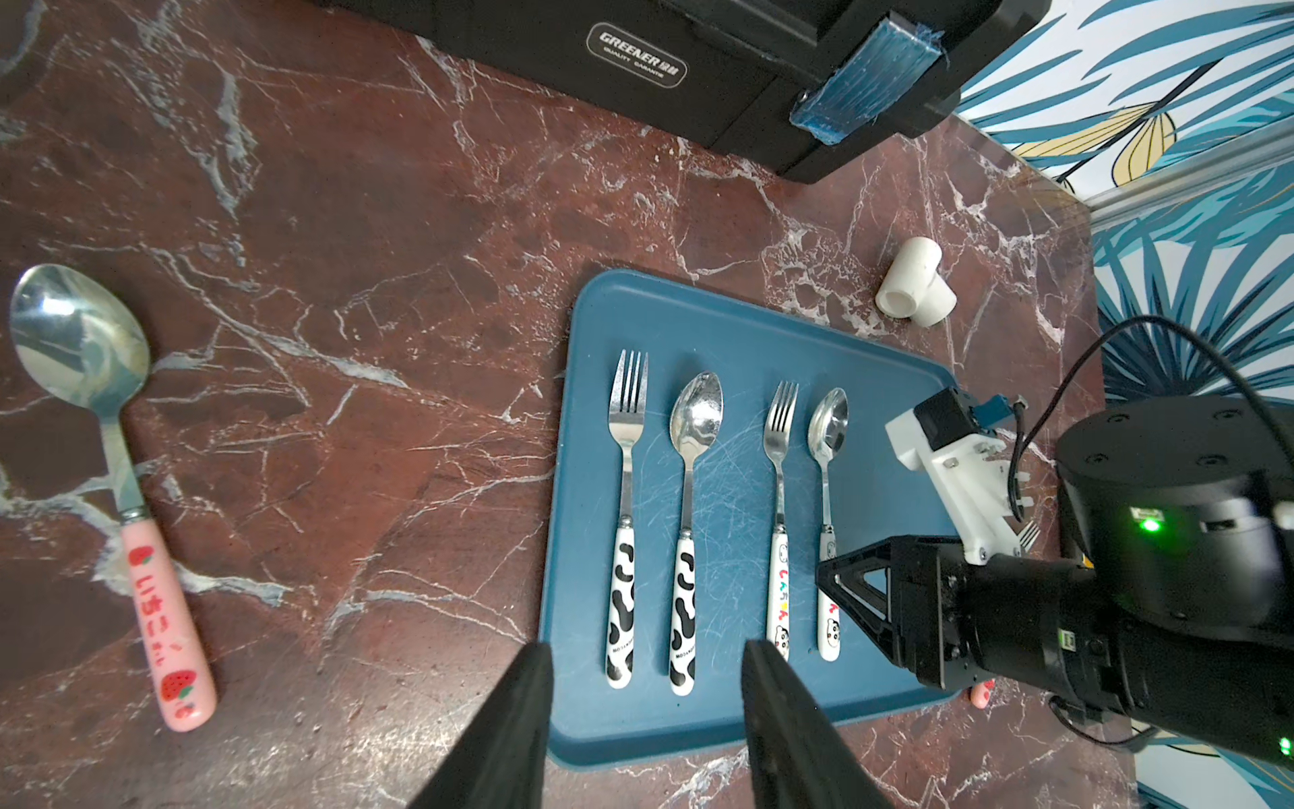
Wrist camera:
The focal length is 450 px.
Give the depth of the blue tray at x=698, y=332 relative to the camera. 315 millimeters
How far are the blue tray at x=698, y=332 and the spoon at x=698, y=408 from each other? 59 millimeters
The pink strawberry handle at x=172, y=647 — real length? 81 millimeters
